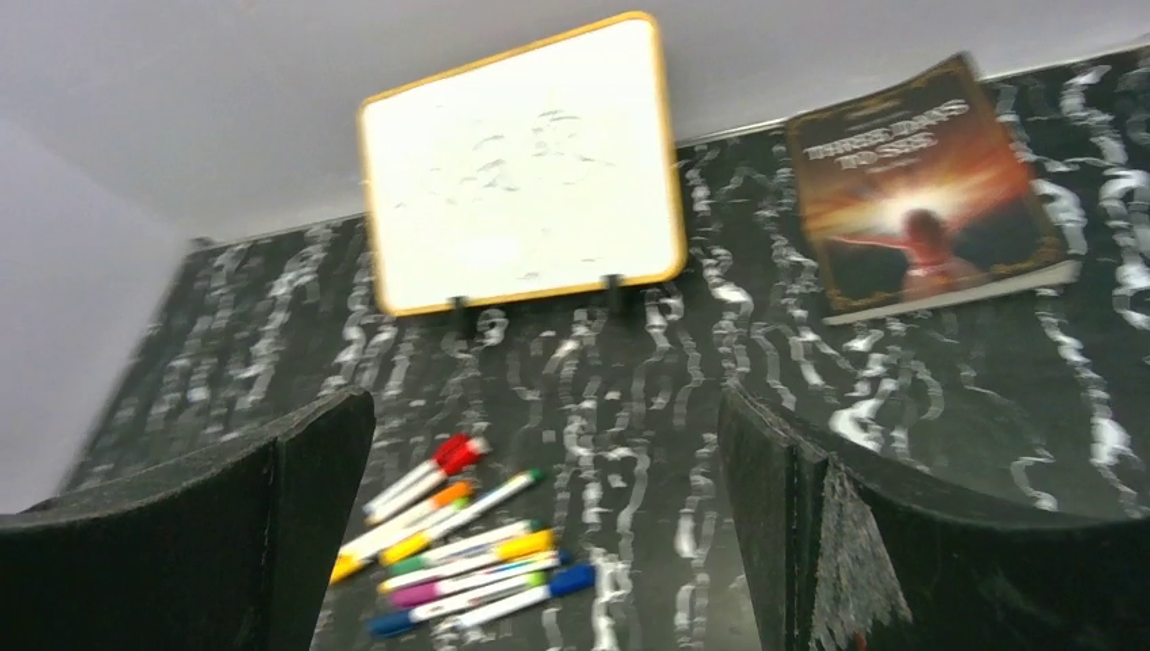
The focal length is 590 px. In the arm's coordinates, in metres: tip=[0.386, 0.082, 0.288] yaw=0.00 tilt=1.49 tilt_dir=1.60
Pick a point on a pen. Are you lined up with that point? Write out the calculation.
Pen: pixel (412, 596)
Going straight down, the gripper lands at: (738, 591)
Error right in the picture ≈ -0.231 m
Error up in the picture ≈ 0.016 m
Picture right, in the arm's axes = (cos(yaw), sin(yaw)) = (cos(0.00), sin(0.00)) = (1.000, 0.000)
Picture up, in the arm's axes = (-sin(yaw), cos(yaw)) = (0.000, 1.000)
Move = error right × picture right + error up × picture up = -0.231 × (1.000, 0.000) + 0.016 × (0.000, 1.000) = (-0.231, 0.016) m
Target = tip + move = (0.386, 0.082) + (-0.231, 0.016) = (0.155, 0.098) m
Length of the move = √((-0.231)² + 0.016²) = 0.232 m
Lined up (within 0.02 m)? 0.232 ≥ 0.02, so no
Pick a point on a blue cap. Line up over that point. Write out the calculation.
Blue cap: pixel (572, 579)
Going straight down, the gripper lands at: (738, 591)
Error right in the picture ≈ -0.104 m
Error up in the picture ≈ 0.015 m
Picture right, in the arm's axes = (cos(yaw), sin(yaw)) = (cos(0.00), sin(0.00)) = (1.000, 0.000)
Picture up, in the arm's axes = (-sin(yaw), cos(yaw)) = (0.000, 1.000)
Move = error right × picture right + error up × picture up = -0.104 × (1.000, 0.000) + 0.015 × (0.000, 1.000) = (-0.104, 0.015) m
Target = tip + move = (0.386, 0.082) + (-0.104, 0.015) = (0.282, 0.097) m
Length of the move = √((-0.104)² + 0.015²) = 0.105 m
Lined up before moving (within 0.02 m)? 0.105 ≥ 0.02, so no
